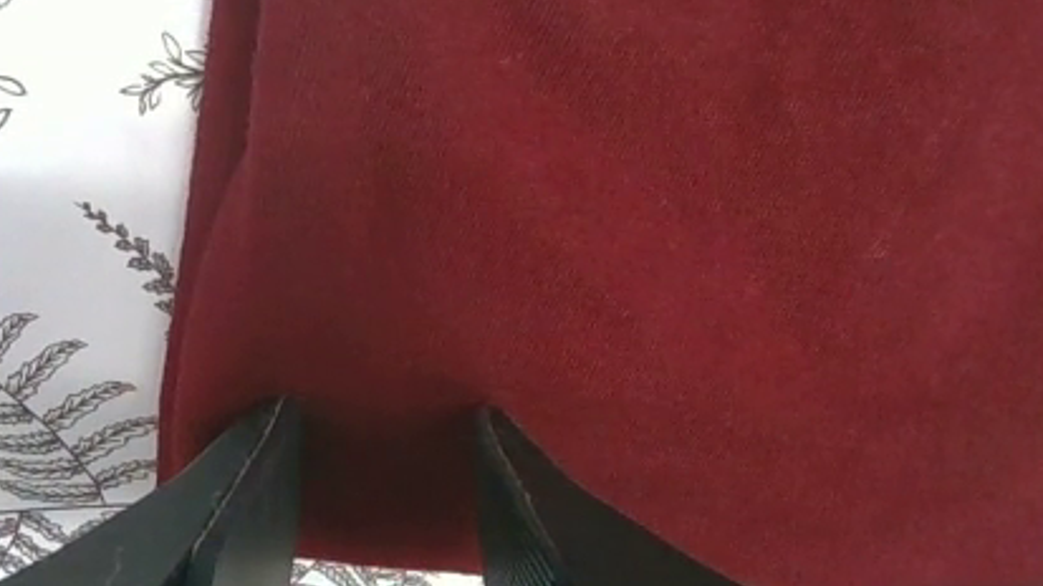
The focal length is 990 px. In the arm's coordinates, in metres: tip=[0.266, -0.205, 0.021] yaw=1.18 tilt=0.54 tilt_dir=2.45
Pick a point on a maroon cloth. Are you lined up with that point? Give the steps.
Maroon cloth: at (713, 77)
Going straight down, the gripper lands at: (375, 419)
Error right in the image: about 0.047 m
Error up in the image: about 0.051 m
Image right, in the arm's axes = (cos(yaw), sin(yaw)) = (cos(1.18), sin(1.18)) = (0.381, 0.925)
Image up, in the arm's axes = (-sin(yaw), cos(yaw)) = (-0.925, 0.381)
Move = error right * image right + error up * image up = 0.047 * (0.381, 0.925) + 0.051 * (-0.925, 0.381) = (-0.029, 0.063) m
Target = tip + move = (0.266, -0.205) + (-0.029, 0.063) = (0.237, -0.142) m
Distance to move = sqrt((-0.029)^2 + 0.063^2) = 0.069 m
Lined up (within 0.02 m)? 0.069 >= 0.02, so no
